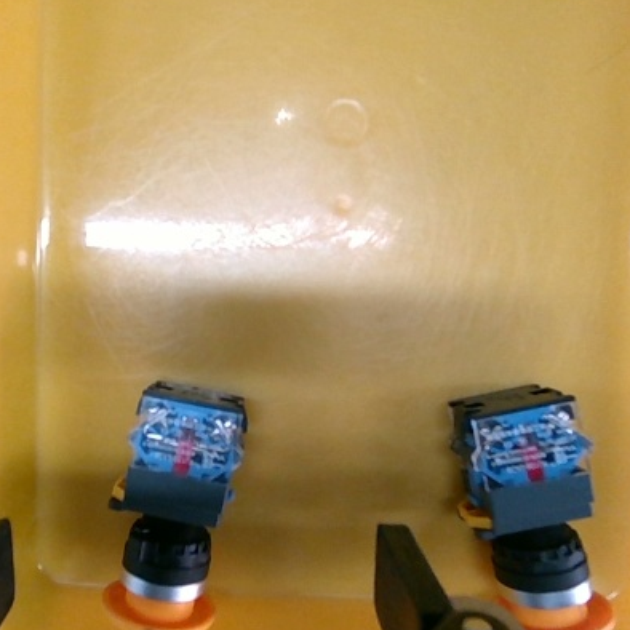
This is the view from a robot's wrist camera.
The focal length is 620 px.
You're looking through the wrist camera. How would you move to aim straight at the yellow tray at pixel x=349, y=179? [cm]
Answer: 5.0 cm to the right and 10.0 cm up should do it.
How much farther forward along the approach axis is the yellow tray than the fingertips? [cm]
Answer: Still 6.5 cm.
